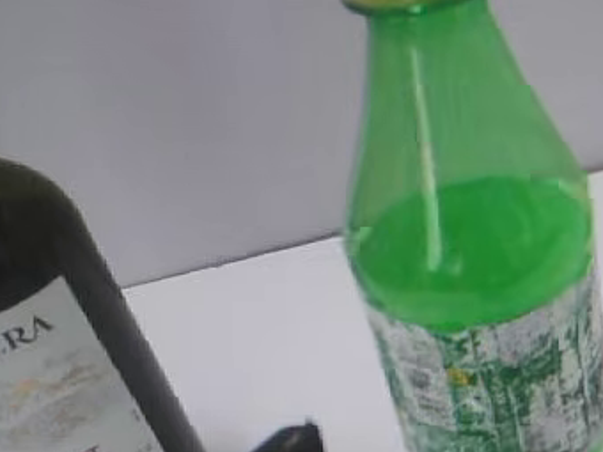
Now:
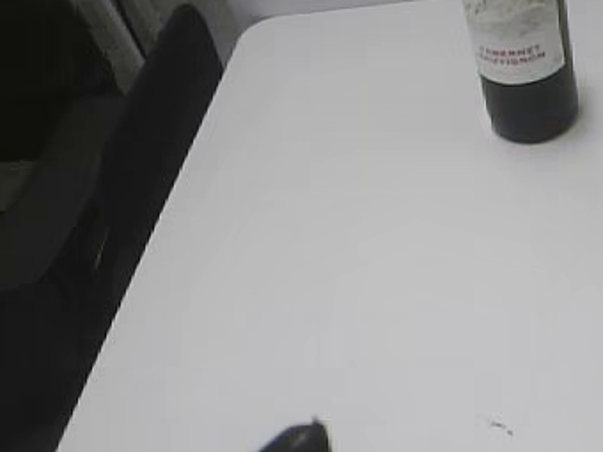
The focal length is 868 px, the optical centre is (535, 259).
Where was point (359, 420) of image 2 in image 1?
out of view
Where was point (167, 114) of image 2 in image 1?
out of view
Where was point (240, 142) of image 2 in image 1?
out of view
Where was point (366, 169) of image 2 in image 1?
out of view
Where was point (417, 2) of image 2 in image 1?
out of view
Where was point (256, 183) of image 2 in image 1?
out of view
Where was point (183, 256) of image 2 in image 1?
out of view
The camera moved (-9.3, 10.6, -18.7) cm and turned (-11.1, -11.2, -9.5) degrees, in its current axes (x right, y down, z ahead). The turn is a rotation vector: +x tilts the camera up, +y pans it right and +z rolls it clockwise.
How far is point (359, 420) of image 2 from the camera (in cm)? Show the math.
In image 1: out of view, so can't triangulate
Estimated depth: about 42.4 cm
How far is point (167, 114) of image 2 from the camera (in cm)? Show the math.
In image 1: out of view, so can't triangulate
Estimated depth: about 64.5 cm
